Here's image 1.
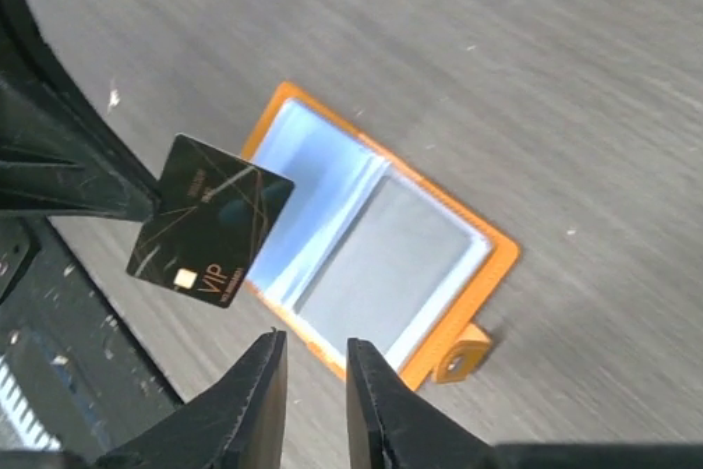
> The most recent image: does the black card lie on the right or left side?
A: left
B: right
A
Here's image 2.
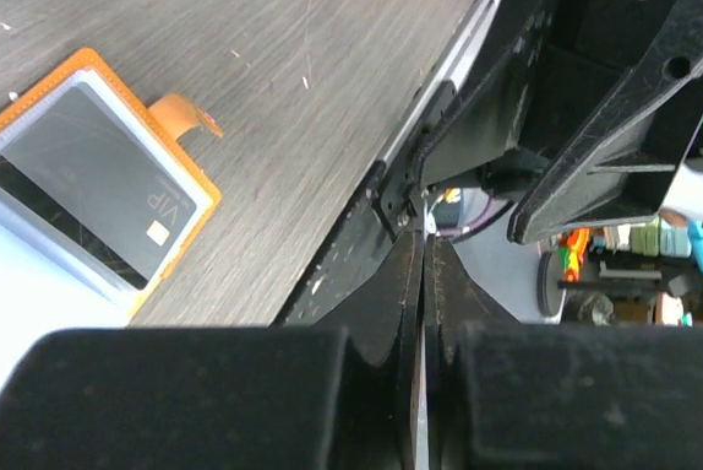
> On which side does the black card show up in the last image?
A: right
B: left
B
